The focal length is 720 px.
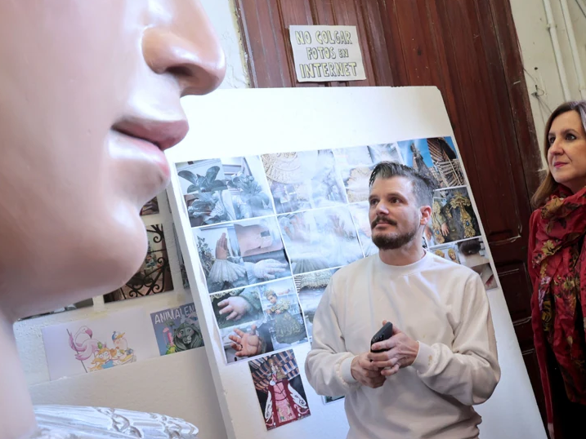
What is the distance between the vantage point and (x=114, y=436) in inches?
21.1

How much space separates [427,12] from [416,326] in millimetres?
1767

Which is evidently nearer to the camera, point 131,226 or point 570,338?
point 131,226

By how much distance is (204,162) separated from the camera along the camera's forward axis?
2205 millimetres

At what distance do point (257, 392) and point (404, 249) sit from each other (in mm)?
587

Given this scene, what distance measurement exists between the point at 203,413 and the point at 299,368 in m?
0.32

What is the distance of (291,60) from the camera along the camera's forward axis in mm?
2757

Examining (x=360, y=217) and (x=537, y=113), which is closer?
(x=360, y=217)

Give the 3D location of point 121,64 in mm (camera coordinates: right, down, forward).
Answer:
(-99, -90, 416)

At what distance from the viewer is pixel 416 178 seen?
6.94ft

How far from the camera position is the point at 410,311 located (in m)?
1.94

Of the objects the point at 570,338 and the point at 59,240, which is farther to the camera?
the point at 570,338

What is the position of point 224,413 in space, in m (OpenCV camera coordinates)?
(-0.19, 0.54, 2.06)

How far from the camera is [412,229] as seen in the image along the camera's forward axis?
202cm

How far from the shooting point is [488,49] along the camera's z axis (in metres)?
3.26

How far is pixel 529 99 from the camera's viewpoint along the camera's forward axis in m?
3.27

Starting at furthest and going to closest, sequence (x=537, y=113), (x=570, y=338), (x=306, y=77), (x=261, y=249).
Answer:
(x=537, y=113), (x=306, y=77), (x=261, y=249), (x=570, y=338)

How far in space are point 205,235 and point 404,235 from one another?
1.95ft

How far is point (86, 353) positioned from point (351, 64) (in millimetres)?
1526

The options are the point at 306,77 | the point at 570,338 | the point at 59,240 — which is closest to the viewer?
the point at 59,240

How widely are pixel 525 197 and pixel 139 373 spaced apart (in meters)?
1.90

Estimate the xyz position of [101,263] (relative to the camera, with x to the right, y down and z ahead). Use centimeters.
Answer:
(-11, 2, 41)

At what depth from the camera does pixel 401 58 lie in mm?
3061
